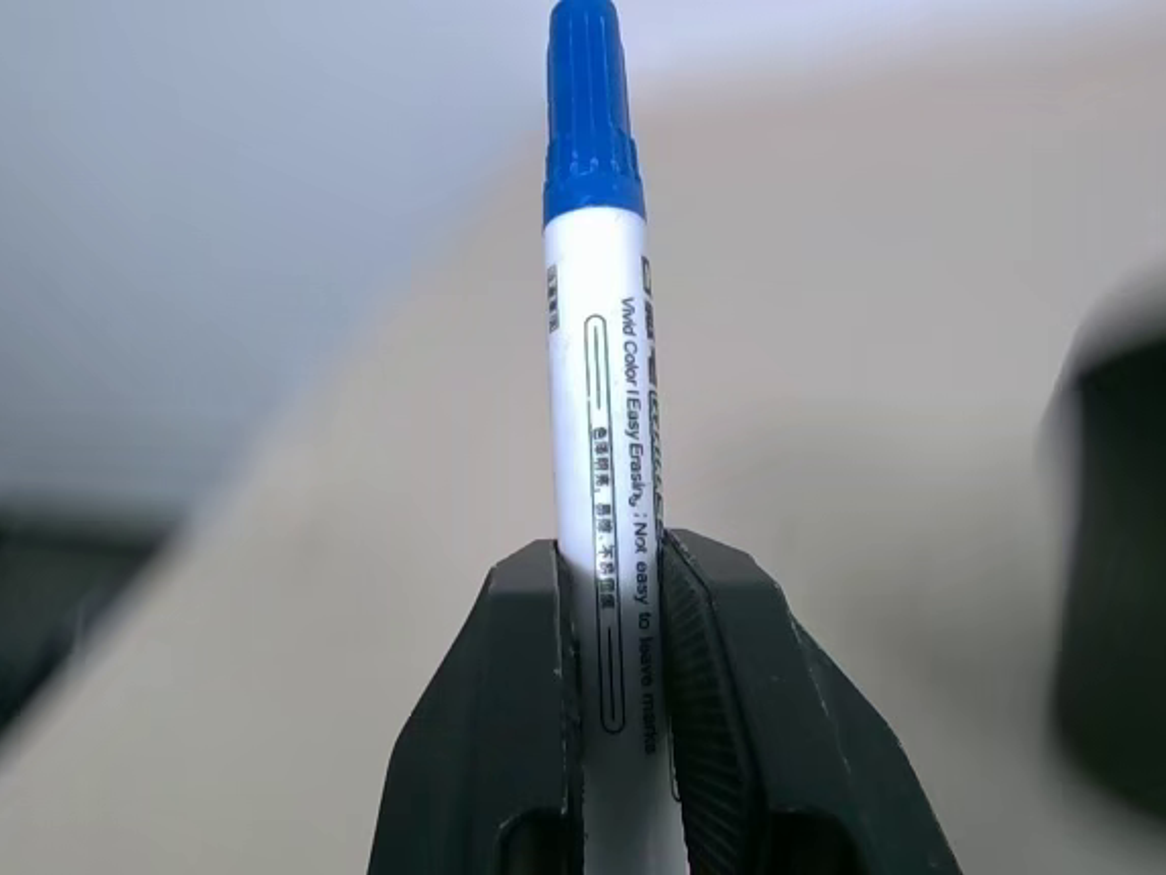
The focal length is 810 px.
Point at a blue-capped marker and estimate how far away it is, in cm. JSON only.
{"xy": [597, 265], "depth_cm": 9.2}
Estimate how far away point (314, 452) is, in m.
0.398
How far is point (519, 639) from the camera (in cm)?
7.1
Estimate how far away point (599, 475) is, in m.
0.090
